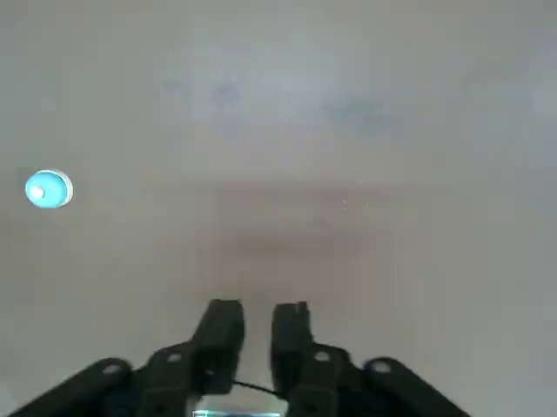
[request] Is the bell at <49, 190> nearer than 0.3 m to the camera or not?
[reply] no
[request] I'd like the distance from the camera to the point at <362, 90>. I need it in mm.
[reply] Around 532 mm.
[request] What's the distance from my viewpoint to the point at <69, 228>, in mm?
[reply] Around 576 mm.
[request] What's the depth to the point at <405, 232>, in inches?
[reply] Somewhere near 23.3 in.
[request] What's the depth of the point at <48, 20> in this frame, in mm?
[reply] About 498 mm.
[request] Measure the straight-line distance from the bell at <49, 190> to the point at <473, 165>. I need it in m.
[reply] Around 0.692 m.
